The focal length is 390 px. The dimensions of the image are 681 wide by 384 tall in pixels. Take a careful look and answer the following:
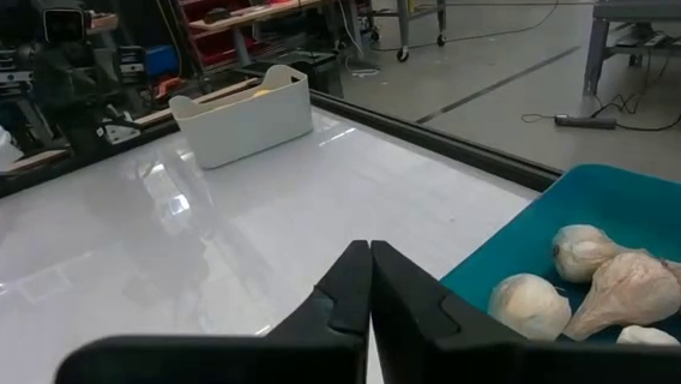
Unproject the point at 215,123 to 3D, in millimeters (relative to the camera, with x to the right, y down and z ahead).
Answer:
(-166, -91, 509)

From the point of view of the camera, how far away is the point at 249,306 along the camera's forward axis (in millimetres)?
313

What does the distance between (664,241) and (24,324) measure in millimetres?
516

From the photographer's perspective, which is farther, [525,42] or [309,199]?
[525,42]

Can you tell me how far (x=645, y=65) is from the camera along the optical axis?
2.707 m

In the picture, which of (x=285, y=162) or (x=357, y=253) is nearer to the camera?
(x=357, y=253)

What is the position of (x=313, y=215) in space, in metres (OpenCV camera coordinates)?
(-0.028, 0.024, 0.405)

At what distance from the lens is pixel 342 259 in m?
0.090

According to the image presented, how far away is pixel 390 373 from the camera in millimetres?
81

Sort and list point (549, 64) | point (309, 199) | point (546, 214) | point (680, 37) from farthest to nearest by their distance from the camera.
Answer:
point (549, 64)
point (680, 37)
point (309, 199)
point (546, 214)

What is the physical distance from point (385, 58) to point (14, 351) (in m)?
4.009

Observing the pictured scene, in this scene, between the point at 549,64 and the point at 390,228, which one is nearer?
the point at 390,228

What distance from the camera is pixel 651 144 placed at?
1.929m

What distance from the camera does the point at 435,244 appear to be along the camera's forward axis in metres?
0.337

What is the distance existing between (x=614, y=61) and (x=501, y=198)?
10.680 feet

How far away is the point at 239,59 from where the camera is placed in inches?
136.82

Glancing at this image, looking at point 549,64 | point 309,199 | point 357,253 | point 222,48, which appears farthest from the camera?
point 222,48

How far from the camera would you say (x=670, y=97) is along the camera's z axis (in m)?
2.283

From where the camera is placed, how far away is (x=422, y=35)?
4.316m

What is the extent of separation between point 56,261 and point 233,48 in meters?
3.502

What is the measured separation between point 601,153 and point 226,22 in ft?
9.433

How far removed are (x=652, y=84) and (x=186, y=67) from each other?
12.058 feet

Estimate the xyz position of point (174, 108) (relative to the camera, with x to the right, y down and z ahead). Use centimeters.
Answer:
(-24.4, -12.3, 56.3)
